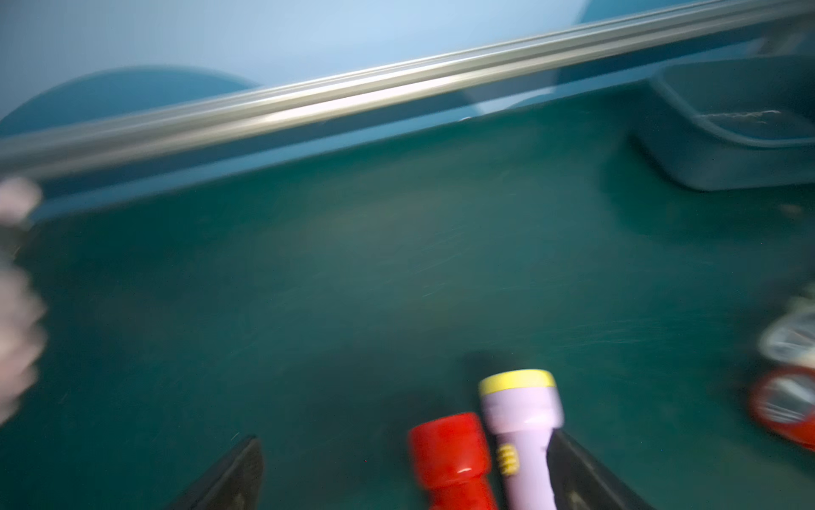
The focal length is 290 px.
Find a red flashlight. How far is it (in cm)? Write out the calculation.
Pixel: (448, 441)
Edge pixels: (415, 473), (490, 459)
Size in the image = √((490 − 415)² + (473 − 459)²) = 76 px
Real size ≈ 4.3 cm
Depth = focal length × real size / size in the image = 290 × 4.3 / 76 = 16.4 cm
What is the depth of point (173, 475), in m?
0.194
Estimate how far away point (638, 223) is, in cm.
29.2
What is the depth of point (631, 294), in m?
0.251
